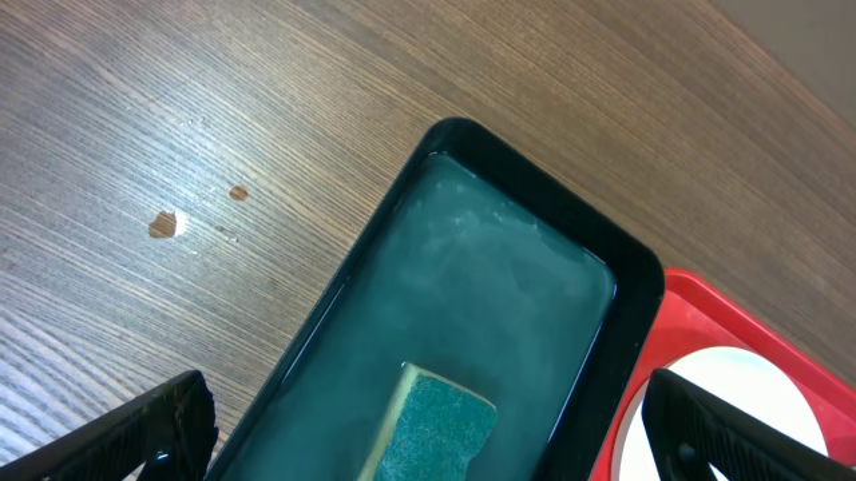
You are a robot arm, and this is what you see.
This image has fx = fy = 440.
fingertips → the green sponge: 15.9 cm
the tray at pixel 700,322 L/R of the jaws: right
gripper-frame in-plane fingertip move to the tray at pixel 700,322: right 20.8 cm, down 13.0 cm
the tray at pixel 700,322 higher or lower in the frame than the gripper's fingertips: higher
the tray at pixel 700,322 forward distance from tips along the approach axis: 20.0 cm
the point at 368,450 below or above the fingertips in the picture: below
